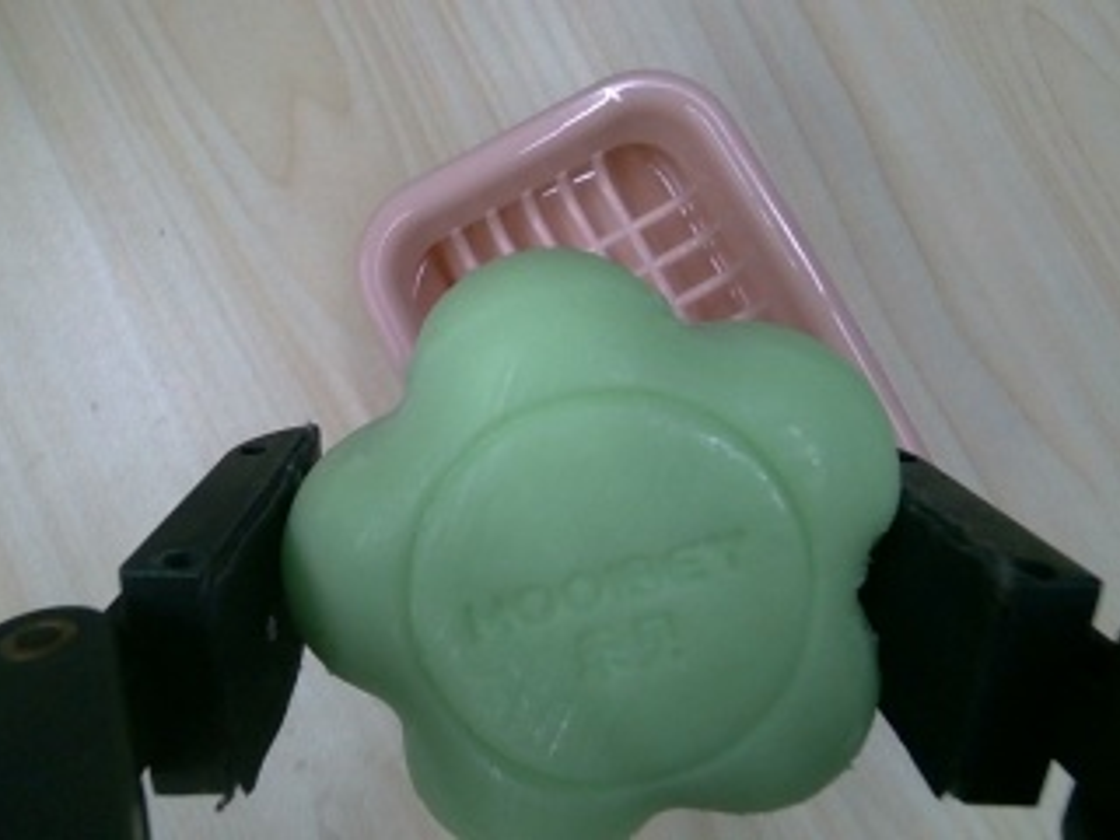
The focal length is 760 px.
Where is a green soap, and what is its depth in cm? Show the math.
Location: (579, 540)
Edges: (291, 520), (859, 579)
Size in the image = sqrt((859 - 291)^2 + (579 - 520)^2) = 571 px
Actual size ≈ 4.9 cm
Distance from the camera = focal length * actual size / size in the image = 760 * 4.9 / 571 = 6.5 cm
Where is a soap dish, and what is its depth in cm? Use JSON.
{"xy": [621, 180], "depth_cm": 16.8}
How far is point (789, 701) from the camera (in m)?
0.062
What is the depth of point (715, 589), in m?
0.060
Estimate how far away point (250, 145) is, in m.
0.190
